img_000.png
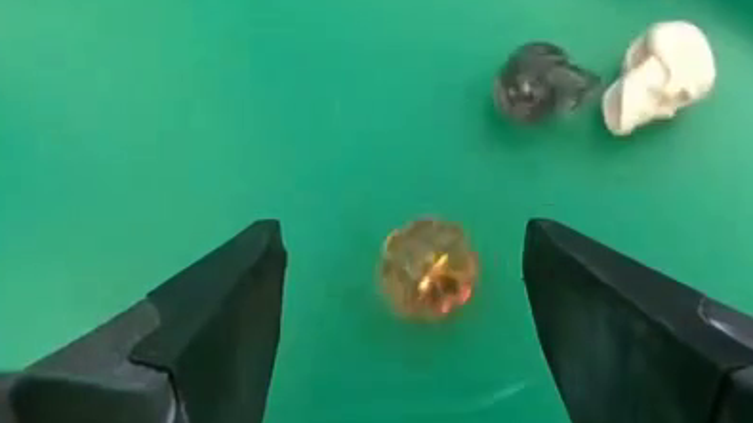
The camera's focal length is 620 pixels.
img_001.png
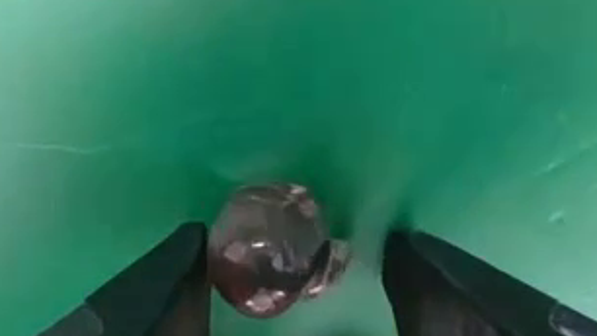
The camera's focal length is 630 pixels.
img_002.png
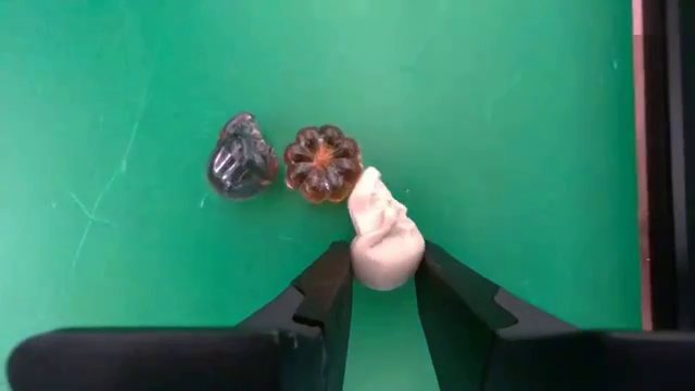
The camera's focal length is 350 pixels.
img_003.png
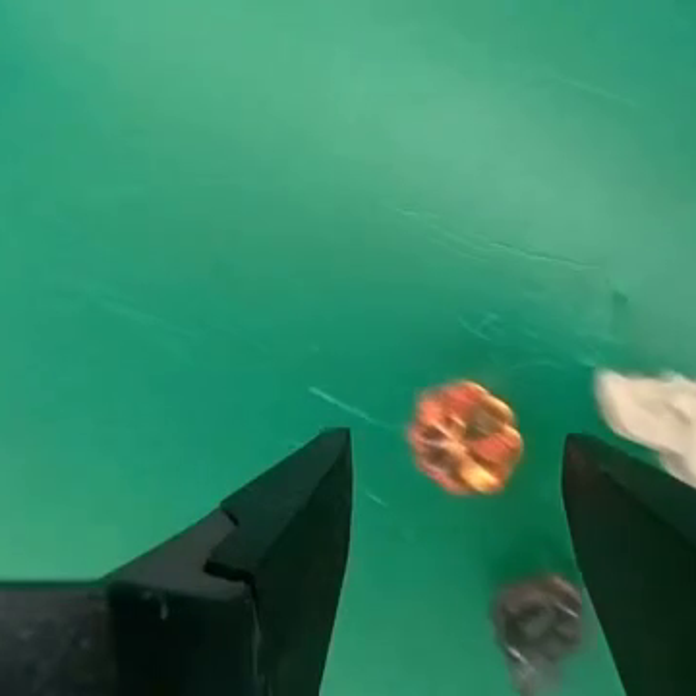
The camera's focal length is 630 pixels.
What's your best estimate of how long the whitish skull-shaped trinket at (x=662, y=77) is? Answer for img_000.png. Somewhere around 3.2 cm.
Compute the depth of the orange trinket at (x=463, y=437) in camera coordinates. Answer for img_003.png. Approximately 14.0 cm.
